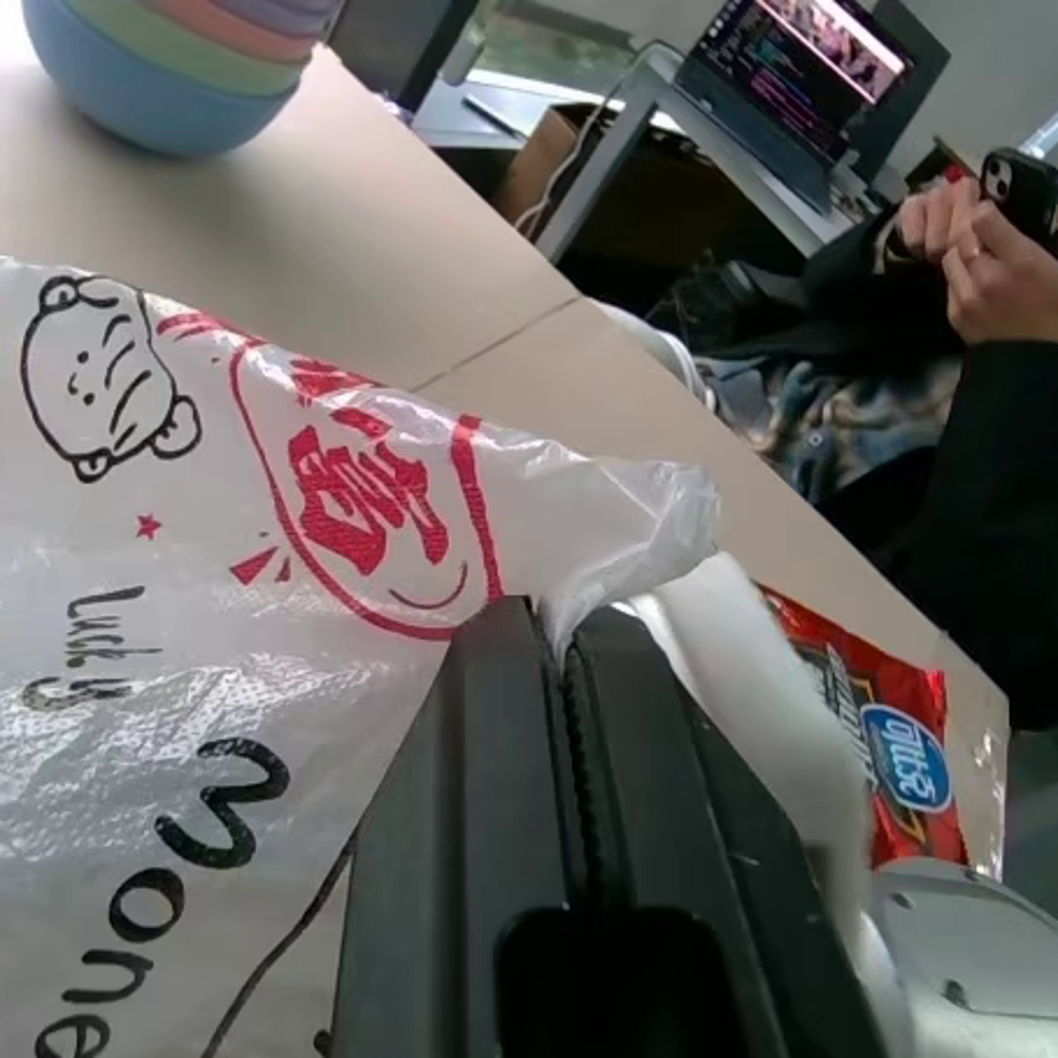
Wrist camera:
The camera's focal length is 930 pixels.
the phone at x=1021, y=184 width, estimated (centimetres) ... 4.9
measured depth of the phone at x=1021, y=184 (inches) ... 23.8
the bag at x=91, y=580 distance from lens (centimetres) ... 12.8
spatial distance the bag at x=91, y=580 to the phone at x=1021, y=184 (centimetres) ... 69.4
